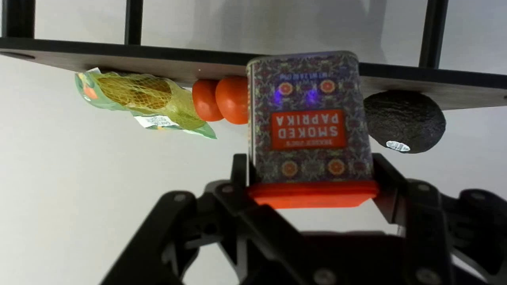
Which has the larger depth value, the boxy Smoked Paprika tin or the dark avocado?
The dark avocado is the more distant one.
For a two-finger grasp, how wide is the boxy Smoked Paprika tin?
Around 5.8 centimeters, I'd say.
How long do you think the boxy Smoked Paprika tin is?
8.2 centimeters end to end.
